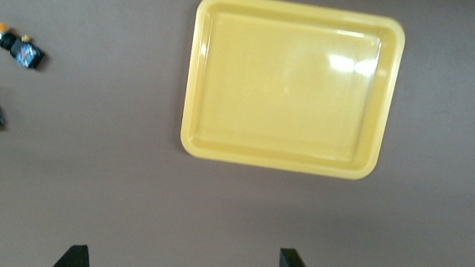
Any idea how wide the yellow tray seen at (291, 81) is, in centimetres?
around 33.4 centimetres

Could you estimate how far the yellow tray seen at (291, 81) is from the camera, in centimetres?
around 55.0 centimetres

